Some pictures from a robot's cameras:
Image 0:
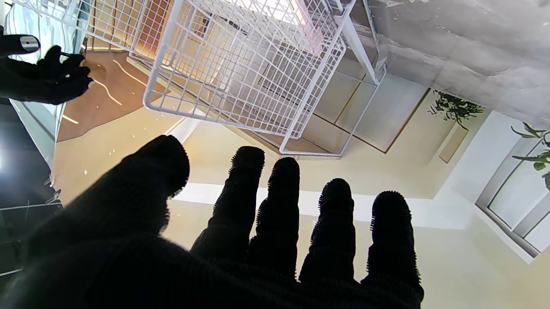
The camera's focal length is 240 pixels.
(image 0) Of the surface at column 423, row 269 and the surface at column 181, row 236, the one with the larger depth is the surface at column 181, row 236.
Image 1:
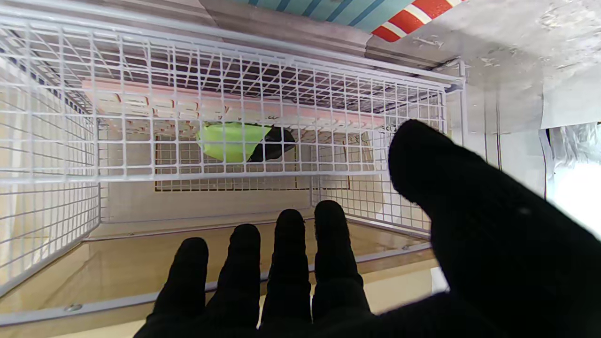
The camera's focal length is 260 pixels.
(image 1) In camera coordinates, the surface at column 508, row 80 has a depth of 265 millimetres.
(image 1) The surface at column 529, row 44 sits 194 millimetres from the camera.
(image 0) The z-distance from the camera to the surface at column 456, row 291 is 403 millimetres.
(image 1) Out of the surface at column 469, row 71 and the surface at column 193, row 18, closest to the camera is the surface at column 193, row 18.
